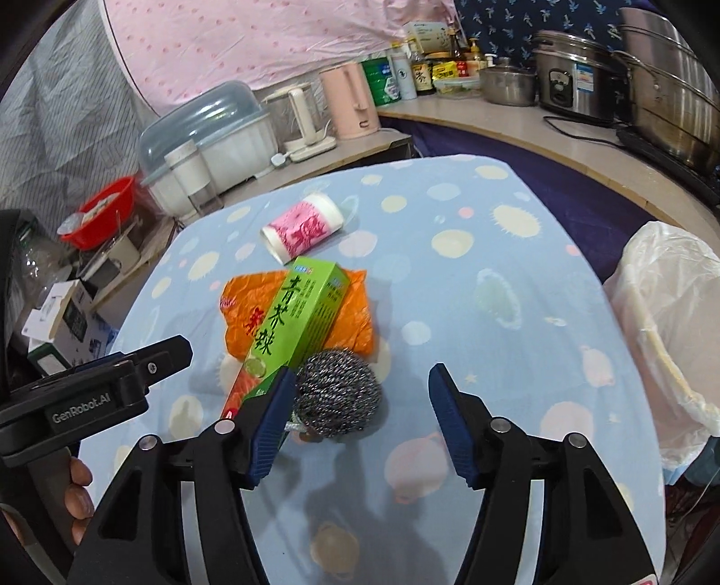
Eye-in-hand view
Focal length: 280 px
Question: Find an orange bag and give the pixel. If it isn't there, say 'None'.
Answer: (356, 324)

Question: How far do you reckon the spot at (566, 296) is from the green box at pixel (293, 333)? Tell me briefly. If it isn't there, say 'None'.
Answer: approx 24.1 centimeters

Question: Do you have the cup in sight?
Answer: Yes.

Question: In this image, is the spot at (402, 236) over 43 centimeters away from the camera?
Answer: No.

Question: scrubber visible?
Answer: Yes.

